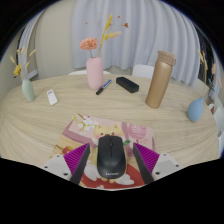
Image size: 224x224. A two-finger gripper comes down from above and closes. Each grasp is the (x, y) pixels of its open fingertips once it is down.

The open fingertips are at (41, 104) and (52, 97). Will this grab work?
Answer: No

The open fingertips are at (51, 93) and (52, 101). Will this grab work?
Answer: No

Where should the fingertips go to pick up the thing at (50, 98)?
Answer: [[46, 99], [57, 94]]

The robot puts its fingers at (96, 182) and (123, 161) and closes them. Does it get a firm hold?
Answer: No

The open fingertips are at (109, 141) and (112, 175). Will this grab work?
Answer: No

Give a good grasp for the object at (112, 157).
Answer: [[93, 153], [128, 153]]

